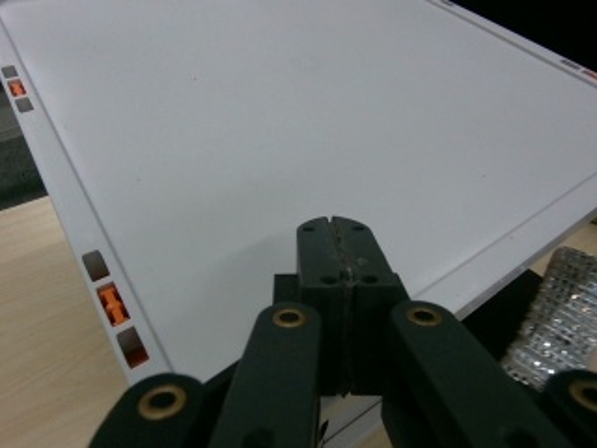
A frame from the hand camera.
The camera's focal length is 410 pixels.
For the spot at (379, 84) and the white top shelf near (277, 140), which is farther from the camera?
The spot at (379, 84) is further.
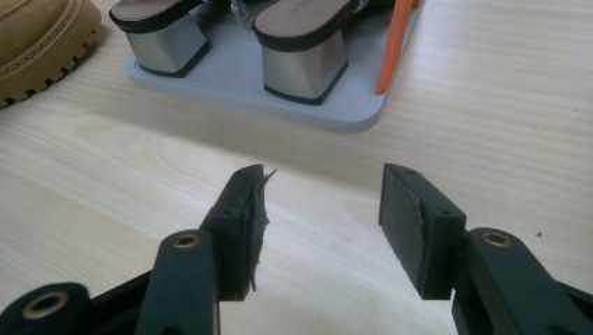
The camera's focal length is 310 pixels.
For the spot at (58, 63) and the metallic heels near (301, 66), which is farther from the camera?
The spot at (58, 63) is further.
